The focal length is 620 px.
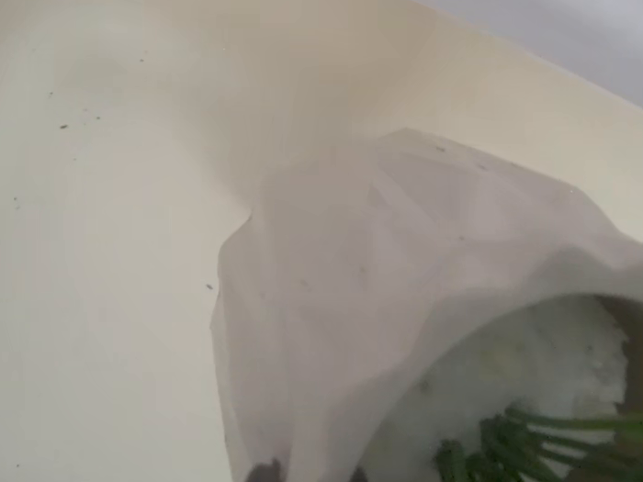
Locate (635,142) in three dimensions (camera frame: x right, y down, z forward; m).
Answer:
(0.118, -0.036, 0.233)

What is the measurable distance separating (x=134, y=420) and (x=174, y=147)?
0.094m

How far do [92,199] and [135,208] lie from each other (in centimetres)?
1.6

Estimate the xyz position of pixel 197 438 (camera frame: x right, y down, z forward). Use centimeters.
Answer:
(-4.4, 6.4, 23.0)

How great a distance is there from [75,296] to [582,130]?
7.76 inches

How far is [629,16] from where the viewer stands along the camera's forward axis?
1.057 feet

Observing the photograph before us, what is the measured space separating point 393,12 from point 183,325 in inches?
5.11

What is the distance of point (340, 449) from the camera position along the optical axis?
84mm

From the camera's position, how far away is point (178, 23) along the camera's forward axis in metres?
0.230

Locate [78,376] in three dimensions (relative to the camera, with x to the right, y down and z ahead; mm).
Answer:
(-85, 43, 221)

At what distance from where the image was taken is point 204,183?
0.241 metres

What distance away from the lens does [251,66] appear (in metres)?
0.242

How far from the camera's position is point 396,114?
254 millimetres

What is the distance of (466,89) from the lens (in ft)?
0.754

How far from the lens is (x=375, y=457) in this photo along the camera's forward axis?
110 mm

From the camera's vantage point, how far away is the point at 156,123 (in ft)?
0.783

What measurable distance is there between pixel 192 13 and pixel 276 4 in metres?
0.035
